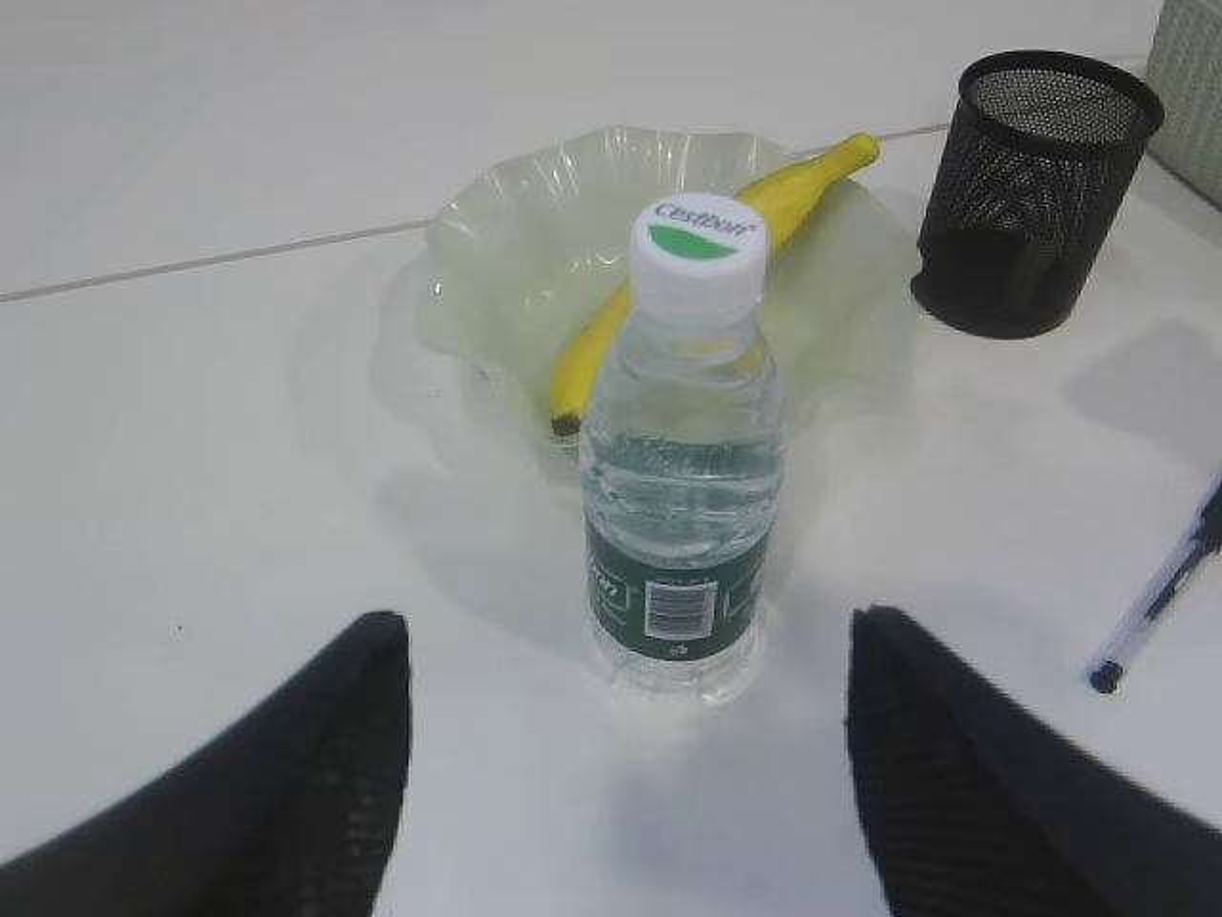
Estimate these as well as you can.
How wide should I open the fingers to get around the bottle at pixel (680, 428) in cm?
About 5.5 cm.
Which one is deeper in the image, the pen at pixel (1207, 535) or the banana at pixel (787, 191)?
The banana.
